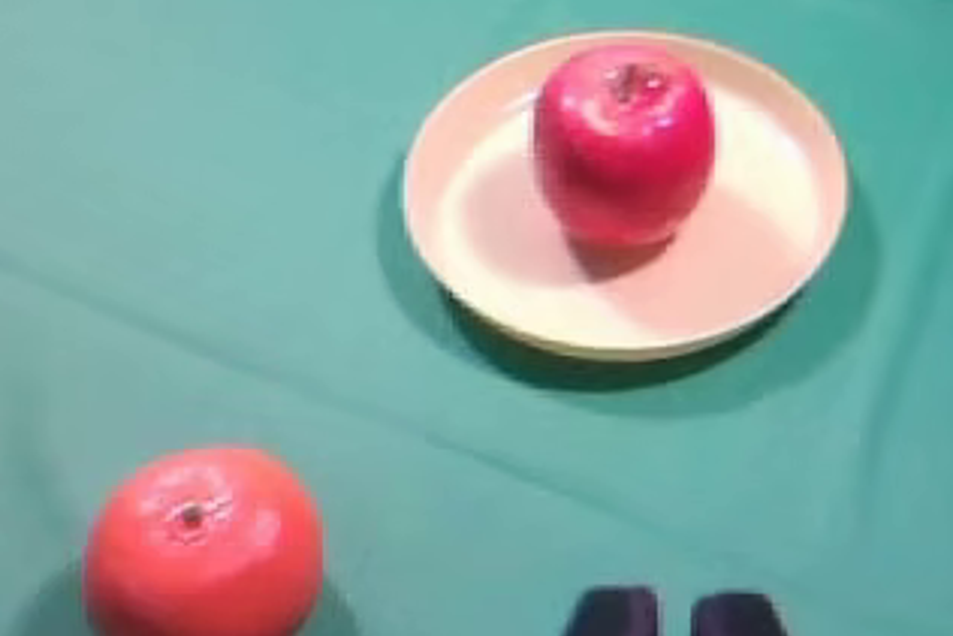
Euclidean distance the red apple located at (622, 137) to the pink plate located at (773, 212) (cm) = 9.2
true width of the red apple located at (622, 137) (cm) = 7.2
